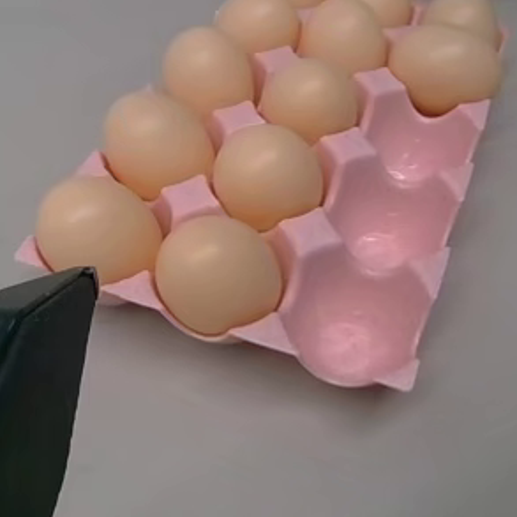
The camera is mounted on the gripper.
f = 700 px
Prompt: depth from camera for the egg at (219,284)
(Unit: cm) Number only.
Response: 21.0

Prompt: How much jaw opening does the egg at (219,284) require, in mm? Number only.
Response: 39

